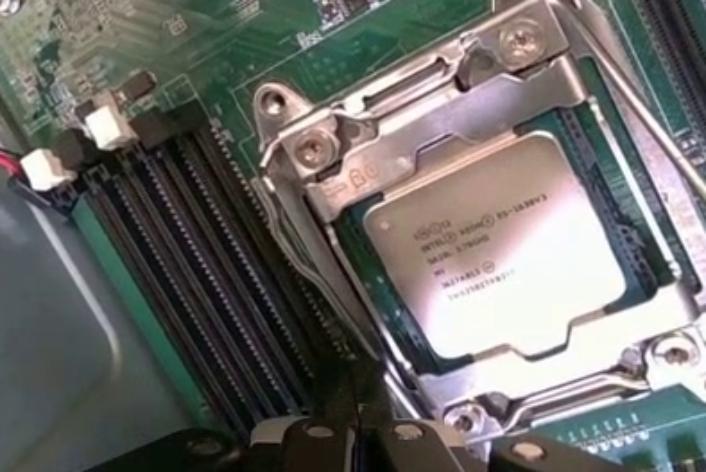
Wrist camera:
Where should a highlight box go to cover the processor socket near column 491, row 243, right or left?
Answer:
Right.
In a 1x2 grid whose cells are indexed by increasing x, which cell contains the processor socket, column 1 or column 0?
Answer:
Column 1.
